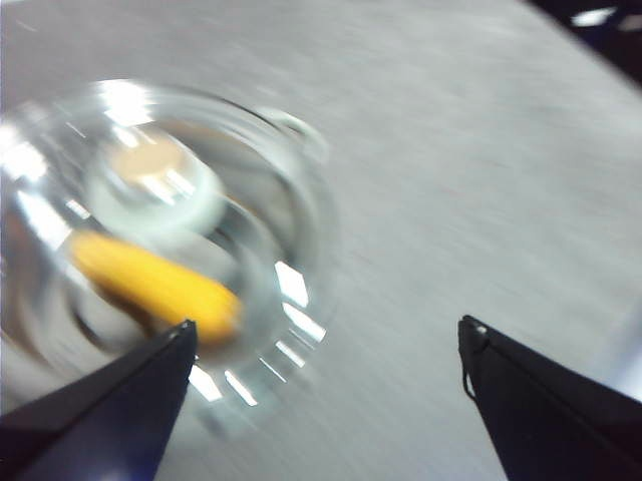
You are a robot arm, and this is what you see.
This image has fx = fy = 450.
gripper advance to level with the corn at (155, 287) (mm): 175
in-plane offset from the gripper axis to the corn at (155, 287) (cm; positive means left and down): 12, 7
